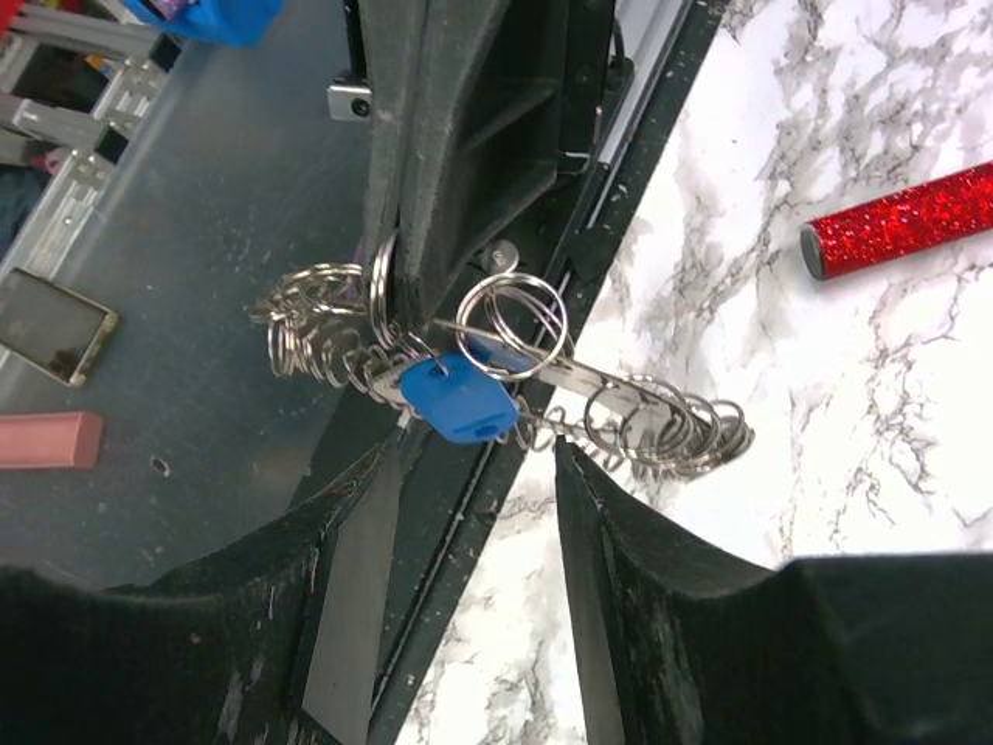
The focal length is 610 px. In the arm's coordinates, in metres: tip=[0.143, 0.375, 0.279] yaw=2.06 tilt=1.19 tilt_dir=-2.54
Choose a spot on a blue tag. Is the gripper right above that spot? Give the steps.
Blue tag: pixel (467, 404)
Going straight down, the gripper lands at: (475, 456)
Error right in the picture ≈ 0.006 m
Error up in the picture ≈ 0.006 m
Picture right, in the arm's axes = (cos(yaw), sin(yaw)) = (cos(2.06), sin(2.06)) = (-0.470, 0.883)
Picture up, in the arm's axes = (-sin(yaw), cos(yaw)) = (-0.883, -0.470)
Move = error right × picture right + error up × picture up = 0.006 × (-0.470, 0.883) + 0.006 × (-0.883, -0.470) = (-0.008, 0.002) m
New position = tip + move = (0.143, 0.375) + (-0.008, 0.002) = (0.135, 0.377) m
Distance to move = √((-0.008)² + 0.002²) = 0.008 m
Lined up (within 0.02 m)? 0.008 < 0.02, so yes
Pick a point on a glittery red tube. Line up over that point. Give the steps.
Glittery red tube: pixel (936, 213)
Going straight down, the gripper lands at: (475, 456)
Error right in the picture ≈ 0.210 m
Error up in the picture ≈ 0.167 m
Picture right, in the arm's axes = (cos(yaw), sin(yaw)) = (cos(2.06), sin(2.06)) = (-0.470, 0.883)
Picture up, in the arm's axes = (-sin(yaw), cos(yaw)) = (-0.883, -0.470)
Move = error right × picture right + error up × picture up = 0.210 × (-0.470, 0.883) + 0.167 × (-0.883, -0.470) = (-0.246, 0.107) m
New position = tip + move = (0.143, 0.375) + (-0.246, 0.107) = (-0.103, 0.482) m
Distance to move = √((-0.246)² + 0.107²) = 0.268 m
Lined up before moving (within 0.02 m)? 0.268 ≥ 0.02, so no
